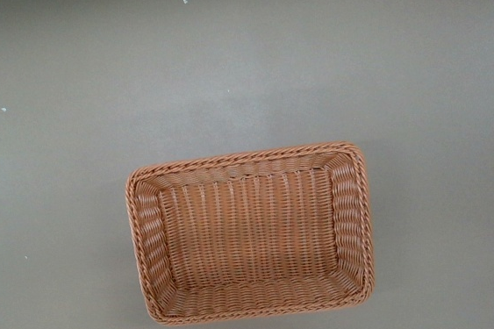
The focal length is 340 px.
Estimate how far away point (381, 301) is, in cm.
57.1
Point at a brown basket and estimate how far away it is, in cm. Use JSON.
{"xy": [254, 234], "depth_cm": 55.8}
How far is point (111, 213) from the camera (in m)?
0.566
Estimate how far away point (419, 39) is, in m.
0.508
